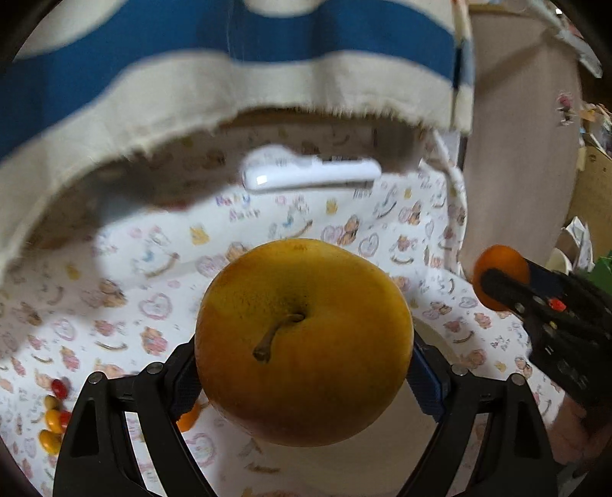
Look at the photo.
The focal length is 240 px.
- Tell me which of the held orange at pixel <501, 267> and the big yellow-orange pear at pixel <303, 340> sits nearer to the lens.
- the big yellow-orange pear
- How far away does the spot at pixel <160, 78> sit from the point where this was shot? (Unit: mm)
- 77 mm
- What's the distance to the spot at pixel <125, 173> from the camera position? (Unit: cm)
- 14.7 cm
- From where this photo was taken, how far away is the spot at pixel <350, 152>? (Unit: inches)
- 13.1 in
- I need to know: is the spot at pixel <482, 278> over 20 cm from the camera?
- no
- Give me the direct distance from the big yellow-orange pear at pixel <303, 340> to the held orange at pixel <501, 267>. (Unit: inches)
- 5.4 in
